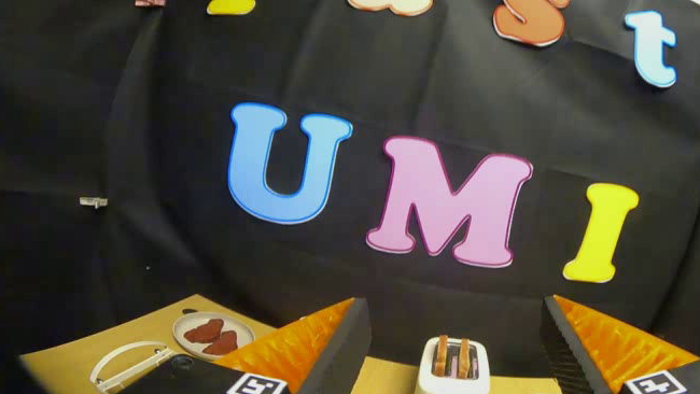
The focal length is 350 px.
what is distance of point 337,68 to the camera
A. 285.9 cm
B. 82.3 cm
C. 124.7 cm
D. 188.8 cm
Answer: B
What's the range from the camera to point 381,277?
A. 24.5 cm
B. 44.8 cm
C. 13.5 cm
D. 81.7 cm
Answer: D
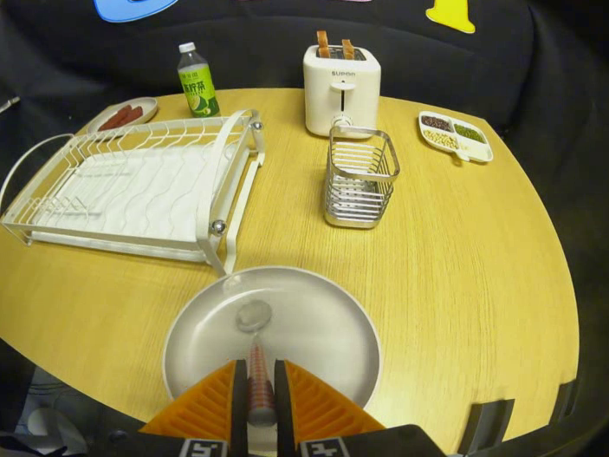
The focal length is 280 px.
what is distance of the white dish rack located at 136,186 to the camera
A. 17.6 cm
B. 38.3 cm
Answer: B
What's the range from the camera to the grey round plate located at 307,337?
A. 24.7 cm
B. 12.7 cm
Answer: A
